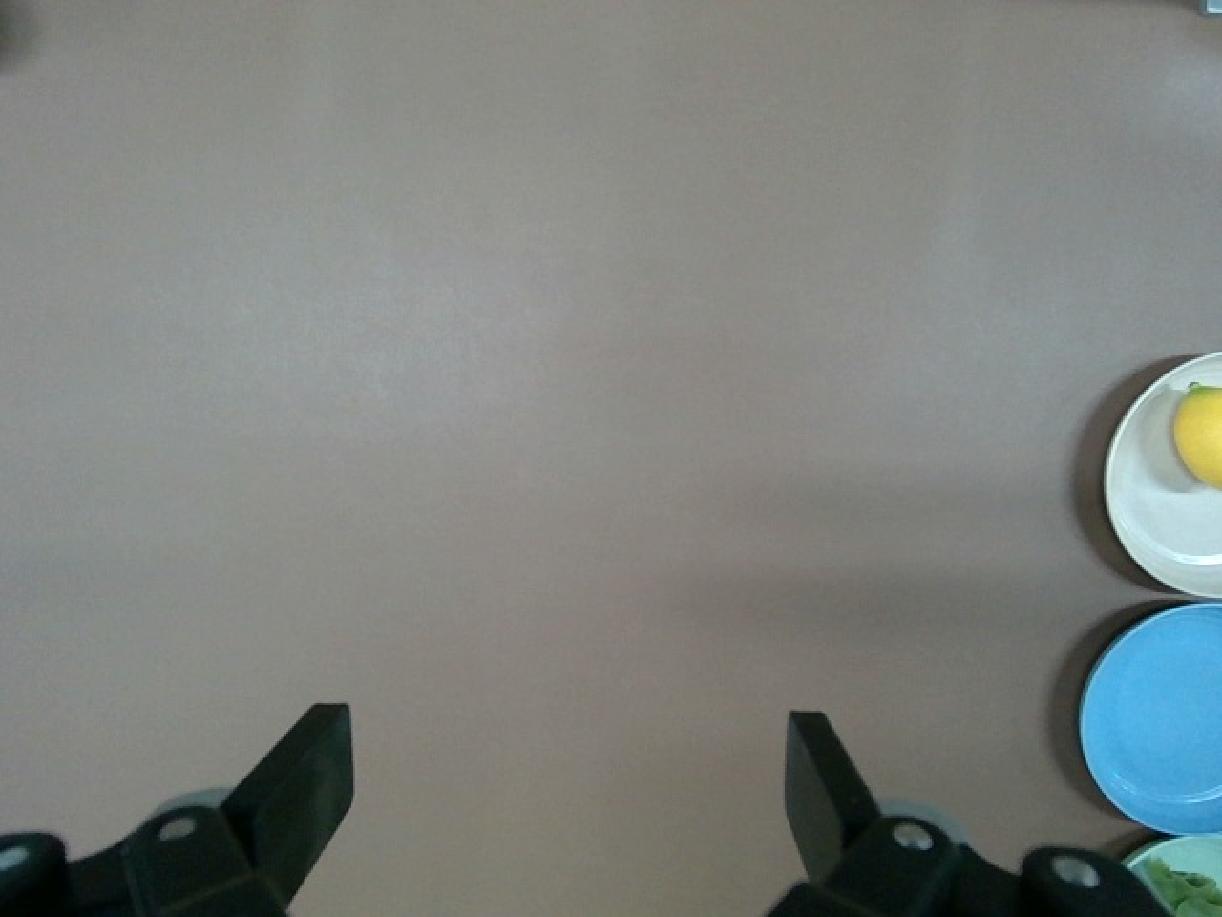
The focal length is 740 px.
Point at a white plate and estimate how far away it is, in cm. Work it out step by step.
Pixel: (1146, 505)
Edge pixels: (1162, 377), (1162, 579)
Apparent size = 579 - 377 = 202 px
True size ≈ 16.4 cm
Depth = focal length × true size / apparent size = 740 × 16.4 / 202 = 60.1 cm
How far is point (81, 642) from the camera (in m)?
0.61
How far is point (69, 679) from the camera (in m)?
0.61
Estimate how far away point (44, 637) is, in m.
0.61
